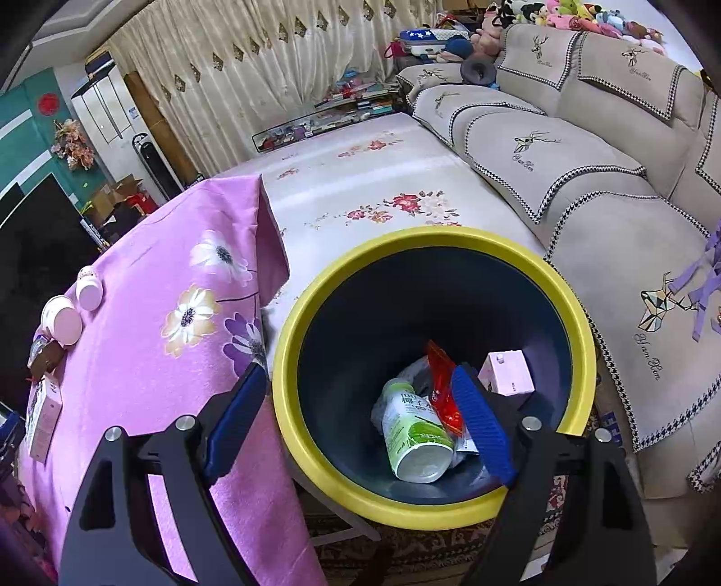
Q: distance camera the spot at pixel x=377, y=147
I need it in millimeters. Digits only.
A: 1512
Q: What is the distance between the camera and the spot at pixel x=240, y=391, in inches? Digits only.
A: 3.5
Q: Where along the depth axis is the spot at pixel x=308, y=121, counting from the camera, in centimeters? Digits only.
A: 203.2
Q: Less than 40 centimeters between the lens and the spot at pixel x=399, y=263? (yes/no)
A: Yes
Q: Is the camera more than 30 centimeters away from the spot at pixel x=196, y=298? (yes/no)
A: No
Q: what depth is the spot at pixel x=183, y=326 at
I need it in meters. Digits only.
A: 0.186
